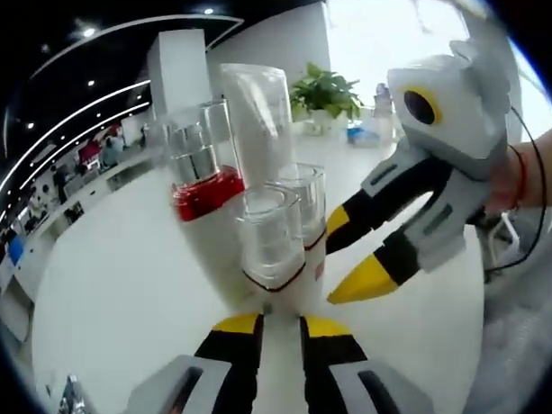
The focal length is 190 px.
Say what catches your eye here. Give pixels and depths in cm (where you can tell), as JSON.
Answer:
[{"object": "tall white tube", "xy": [257, 120], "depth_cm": 9.2}, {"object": "white round table", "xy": [121, 290]}, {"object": "potted plant", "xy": [325, 92], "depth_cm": 73.2}]

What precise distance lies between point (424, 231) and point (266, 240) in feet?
0.299

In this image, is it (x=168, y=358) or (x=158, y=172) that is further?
(x=158, y=172)

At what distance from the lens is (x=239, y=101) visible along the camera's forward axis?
0.278 ft

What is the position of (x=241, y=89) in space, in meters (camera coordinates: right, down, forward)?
(-0.018, -0.060, 0.083)

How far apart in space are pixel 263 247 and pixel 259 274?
1.7 cm

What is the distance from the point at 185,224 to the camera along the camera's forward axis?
8.6 centimetres

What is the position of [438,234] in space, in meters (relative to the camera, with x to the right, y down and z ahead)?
(0.092, 0.013, 0.078)

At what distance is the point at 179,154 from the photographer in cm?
7.7

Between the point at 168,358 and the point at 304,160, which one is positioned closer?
the point at 168,358

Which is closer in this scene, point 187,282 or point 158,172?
point 187,282

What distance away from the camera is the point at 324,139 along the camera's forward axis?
2.466 ft

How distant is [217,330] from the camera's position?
0.254 feet

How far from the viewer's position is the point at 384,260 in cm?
9.7

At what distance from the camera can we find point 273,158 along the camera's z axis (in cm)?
10.3

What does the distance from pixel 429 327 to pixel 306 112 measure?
35.73 inches

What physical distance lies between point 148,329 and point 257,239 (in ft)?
0.620

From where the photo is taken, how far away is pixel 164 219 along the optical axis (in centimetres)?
34.4
